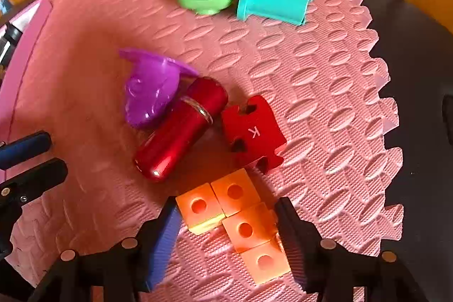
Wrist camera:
The red cylinder measures 22 millimetres across.
Edge to edge, the red plastic block toy seen at 253,134 spans 30 millimetres.
In real life, the red cylinder is about 69 millimetres long.
The distance from the camera to the red cylinder is 124 millimetres.
The red plastic block toy seen at 253,134 and the red cylinder seen at 204,99 are 35 millimetres apart.
